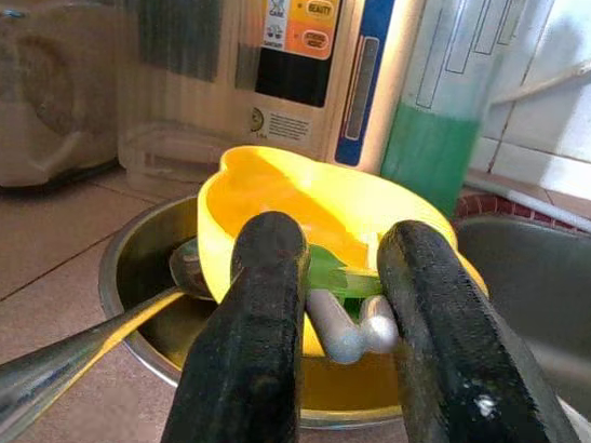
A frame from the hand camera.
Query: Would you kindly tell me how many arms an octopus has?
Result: Eight arms
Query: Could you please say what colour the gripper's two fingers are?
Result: Black
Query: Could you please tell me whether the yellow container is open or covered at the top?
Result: Open at the top
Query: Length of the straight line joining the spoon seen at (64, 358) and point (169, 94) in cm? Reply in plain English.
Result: Going straight from the spoon seen at (64, 358) to point (169, 94) covers 24.2 cm.
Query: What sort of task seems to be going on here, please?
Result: Handling kitchenware beside a sink
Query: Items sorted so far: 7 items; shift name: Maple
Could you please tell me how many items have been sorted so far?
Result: 7 items
